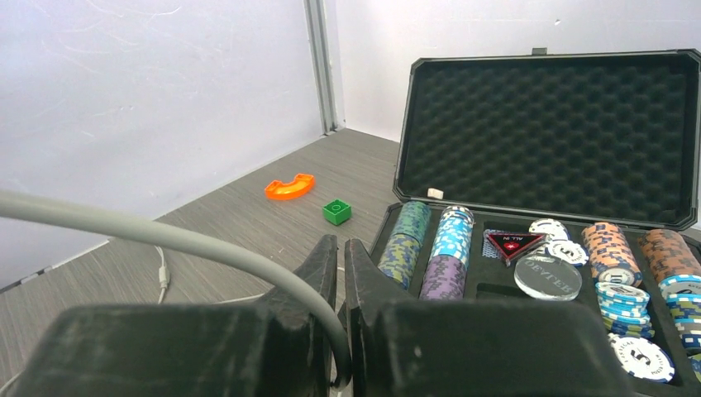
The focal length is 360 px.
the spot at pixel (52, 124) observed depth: 53.9 centimeters.
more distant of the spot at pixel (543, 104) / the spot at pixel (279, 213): The spot at pixel (279, 213).
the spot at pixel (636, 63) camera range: 42.3 centimeters.
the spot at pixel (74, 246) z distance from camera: 61.5 centimeters.
